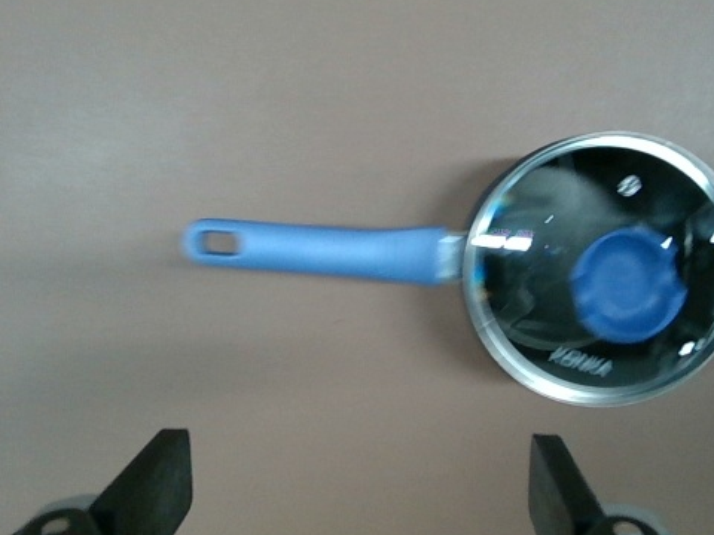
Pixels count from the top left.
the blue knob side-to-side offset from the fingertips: 0.140 m to the right
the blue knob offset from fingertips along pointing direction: 0.161 m
